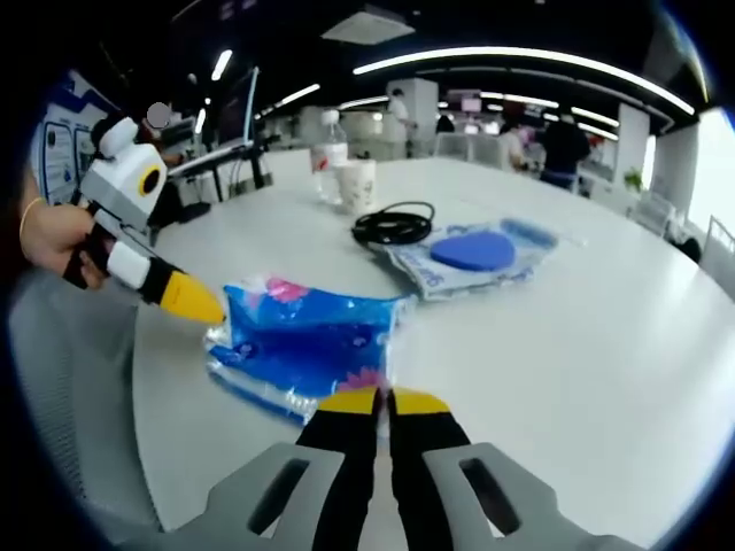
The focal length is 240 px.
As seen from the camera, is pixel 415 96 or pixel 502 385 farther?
pixel 415 96

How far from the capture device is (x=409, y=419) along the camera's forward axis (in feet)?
0.255

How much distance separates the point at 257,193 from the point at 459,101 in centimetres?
346.3

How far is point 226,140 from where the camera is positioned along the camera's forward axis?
595 mm

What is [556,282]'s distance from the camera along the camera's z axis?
0.219 meters

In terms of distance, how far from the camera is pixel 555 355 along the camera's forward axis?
0.145 meters

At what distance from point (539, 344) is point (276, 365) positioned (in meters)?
0.190

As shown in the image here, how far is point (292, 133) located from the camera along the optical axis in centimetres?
468.5

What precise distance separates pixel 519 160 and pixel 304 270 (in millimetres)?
2737

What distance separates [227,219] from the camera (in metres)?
0.412

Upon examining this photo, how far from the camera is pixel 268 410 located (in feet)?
0.395

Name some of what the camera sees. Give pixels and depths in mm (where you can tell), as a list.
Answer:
- water bottle [331, 155]
- paper cup [357, 184]: 347 mm
- white table [574, 367]: 132 mm
- black cable coil [393, 224]
- grey chair [57, 379]
- blue disc [477, 251]: 248 mm

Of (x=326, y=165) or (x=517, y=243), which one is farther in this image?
(x=326, y=165)

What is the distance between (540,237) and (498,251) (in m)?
0.079

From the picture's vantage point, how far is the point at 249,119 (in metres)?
0.500

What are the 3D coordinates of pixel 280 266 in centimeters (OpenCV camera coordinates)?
(-11.0, -1.4, 25.4)

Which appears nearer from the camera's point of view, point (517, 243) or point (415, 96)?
point (517, 243)

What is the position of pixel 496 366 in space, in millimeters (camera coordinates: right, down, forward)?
(79, 59, 144)
